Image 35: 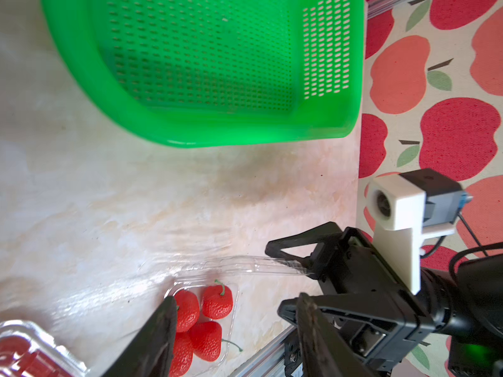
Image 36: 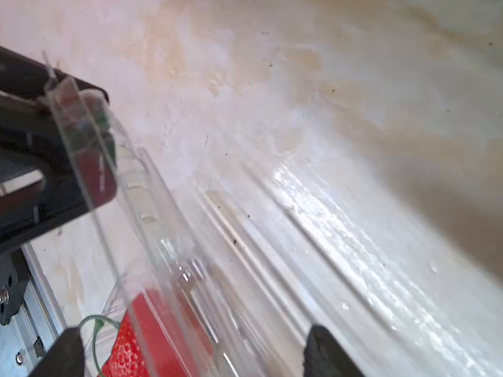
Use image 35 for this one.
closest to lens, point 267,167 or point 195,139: Point 195,139.
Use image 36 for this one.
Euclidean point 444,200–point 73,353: 4 inches.
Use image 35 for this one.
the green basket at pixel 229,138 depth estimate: 6 inches.
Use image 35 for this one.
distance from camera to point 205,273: 11 inches.
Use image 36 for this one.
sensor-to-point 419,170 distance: 5 inches.
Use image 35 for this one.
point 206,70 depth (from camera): 10 inches.
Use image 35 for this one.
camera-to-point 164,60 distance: 8 inches.
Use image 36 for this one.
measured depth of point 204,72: 7 inches.
